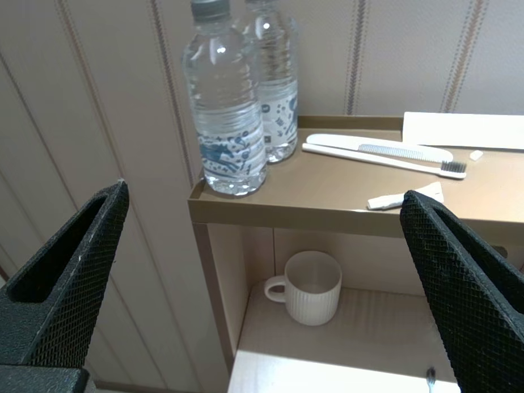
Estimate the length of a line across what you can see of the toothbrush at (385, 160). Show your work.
Physical span ≈ 17.0 cm
Edges: (307, 151), (464, 171)
Span in the image = √((464 − 307)² + (171 − 151)²) = 158 px
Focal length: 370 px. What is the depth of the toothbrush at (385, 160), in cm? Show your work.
Distance from the camera = focal length × physical span / span in the image = 370 × 17.0 / 158 = 39.8 cm
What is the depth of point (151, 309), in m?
0.912
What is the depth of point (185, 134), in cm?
56.1
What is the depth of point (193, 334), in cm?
95.9
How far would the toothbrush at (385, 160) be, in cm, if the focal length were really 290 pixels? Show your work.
Distance from the camera = focal length × physical span / span in the image = 290 × 17.0 / 158 = 31.2 cm
